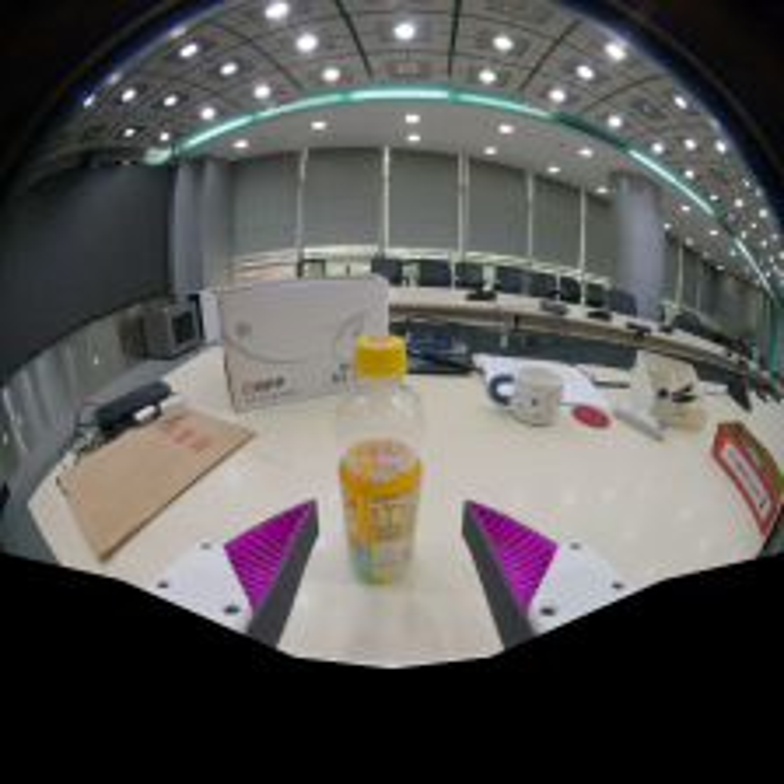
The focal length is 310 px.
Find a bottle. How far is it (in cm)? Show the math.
Pixel: (379, 467)
Endpoints: (341, 458), (418, 458)
Size in pixels = 418 − 341 = 77 px
Actual size ≈ 5.0 cm
Depth = focal length × actual size / size in pixels = 310 × 5.0 / 77 = 20.1 cm
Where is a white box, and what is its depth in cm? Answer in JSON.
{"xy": [295, 344], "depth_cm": 51.4}
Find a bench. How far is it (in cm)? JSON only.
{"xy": [596, 491], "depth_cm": 33.4}
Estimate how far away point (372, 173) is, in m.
4.096
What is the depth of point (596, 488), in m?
0.340
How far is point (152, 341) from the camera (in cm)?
280.1
